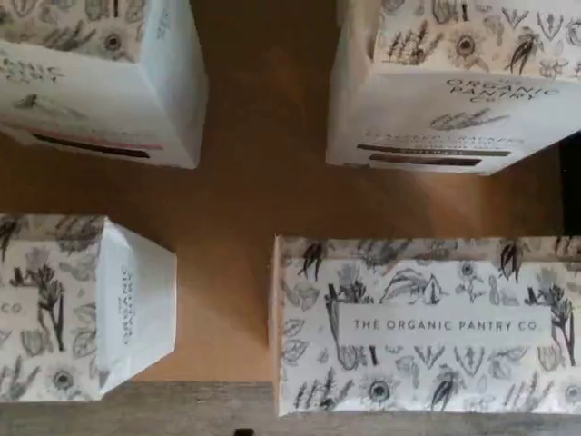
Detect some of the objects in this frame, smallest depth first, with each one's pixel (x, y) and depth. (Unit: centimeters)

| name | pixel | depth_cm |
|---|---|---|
| white patterned box | [87, 304] | 18.8 |
| white patterned box | [487, 325] | 19.7 |
| white patterned box | [123, 79] | 22.8 |
| white patterned box | [480, 86] | 24.0 |

